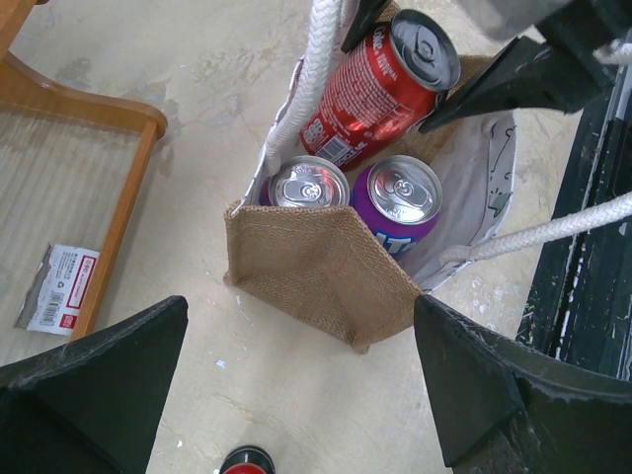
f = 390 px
Now determine: point (572, 433) or the canvas bag at (326, 267), which is farther from the camera?
The canvas bag at (326, 267).
Say how far point (11, 191) is from the canvas bag at (326, 267).
I get 30 centimetres.
quick q: point (11, 191) farther from cam than point (469, 408)? Return a boolean.
True
Seen from the camera, which is farther off, point (314, 97) or point (492, 132)?
Looks like point (492, 132).
Compared with point (139, 131), is point (284, 238) closer to the camera? Return a boolean.
True
how far is point (469, 408) from point (492, 132) in real life
Somewhere around 22 centimetres.
What's the straight distance from point (139, 131) over to point (572, 433)?
Straight line: 40 centimetres.
